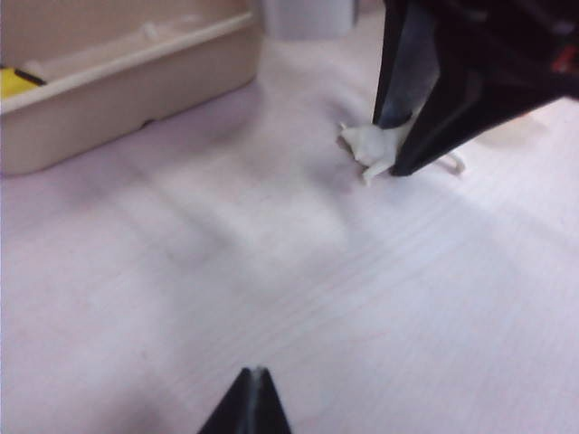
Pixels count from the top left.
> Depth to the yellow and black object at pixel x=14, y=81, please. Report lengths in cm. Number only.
19.7
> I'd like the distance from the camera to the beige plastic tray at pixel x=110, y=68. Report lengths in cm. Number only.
15.4
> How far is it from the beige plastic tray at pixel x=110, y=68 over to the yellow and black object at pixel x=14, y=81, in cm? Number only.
7.9
